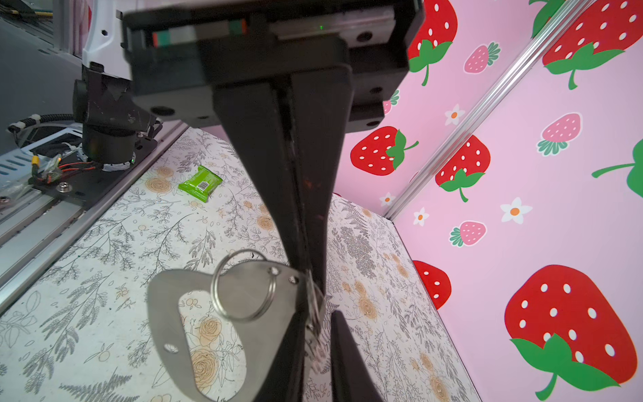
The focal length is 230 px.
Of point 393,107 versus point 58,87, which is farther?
point 393,107

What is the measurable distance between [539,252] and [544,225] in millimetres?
57

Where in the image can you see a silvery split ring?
(242, 252)

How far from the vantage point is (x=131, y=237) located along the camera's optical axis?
314 mm

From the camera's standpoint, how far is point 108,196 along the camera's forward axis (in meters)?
0.334

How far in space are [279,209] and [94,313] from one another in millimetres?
296

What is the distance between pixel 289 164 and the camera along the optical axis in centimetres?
8.0

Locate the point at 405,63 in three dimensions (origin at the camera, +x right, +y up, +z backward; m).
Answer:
(0.034, 0.052, -0.092)

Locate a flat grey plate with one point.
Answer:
[163, 296]

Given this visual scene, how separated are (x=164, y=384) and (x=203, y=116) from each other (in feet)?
0.906

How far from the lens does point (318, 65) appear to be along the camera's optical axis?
2.80 inches

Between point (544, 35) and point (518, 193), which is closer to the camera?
point (518, 193)

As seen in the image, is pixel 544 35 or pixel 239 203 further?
pixel 544 35

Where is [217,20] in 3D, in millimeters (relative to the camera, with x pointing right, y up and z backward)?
(-34, 55, -72)

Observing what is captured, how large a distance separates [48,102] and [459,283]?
0.947m

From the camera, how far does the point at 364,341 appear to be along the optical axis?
1.340 ft

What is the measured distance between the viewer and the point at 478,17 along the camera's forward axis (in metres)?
0.593

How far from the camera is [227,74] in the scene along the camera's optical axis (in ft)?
0.232

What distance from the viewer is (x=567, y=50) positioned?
0.576 meters

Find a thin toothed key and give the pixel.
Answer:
(314,346)

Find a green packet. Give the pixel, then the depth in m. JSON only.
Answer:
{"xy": [200, 182], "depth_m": 0.439}
